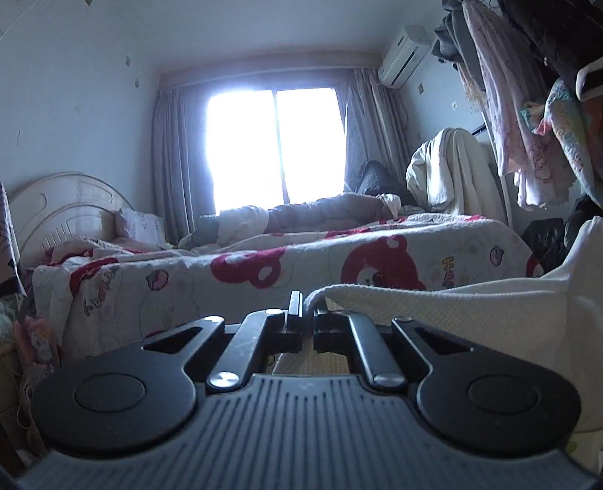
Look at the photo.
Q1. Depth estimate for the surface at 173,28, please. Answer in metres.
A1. 1.835 metres

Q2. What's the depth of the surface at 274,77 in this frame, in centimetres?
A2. 269.7 centimetres

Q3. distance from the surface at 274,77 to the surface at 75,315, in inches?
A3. 113.1 inches

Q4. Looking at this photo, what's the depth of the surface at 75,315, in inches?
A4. 24.7 inches

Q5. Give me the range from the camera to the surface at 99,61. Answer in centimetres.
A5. 133.1 centimetres

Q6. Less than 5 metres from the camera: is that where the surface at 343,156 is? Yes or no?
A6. Yes

